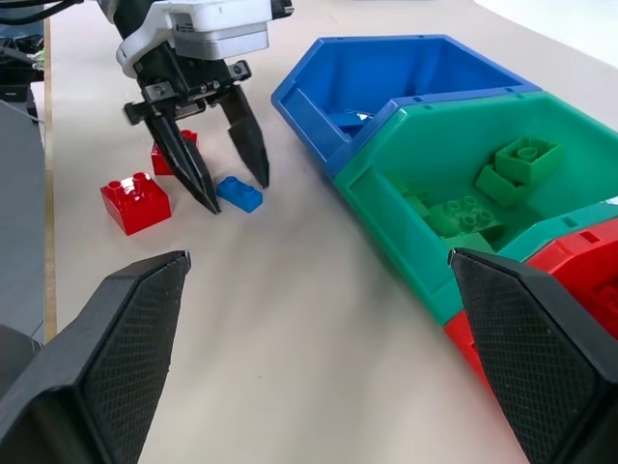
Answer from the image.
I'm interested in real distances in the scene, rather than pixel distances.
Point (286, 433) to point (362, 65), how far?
29.8cm.
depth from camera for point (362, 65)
33.9cm.
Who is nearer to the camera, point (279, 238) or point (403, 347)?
Point (403, 347).
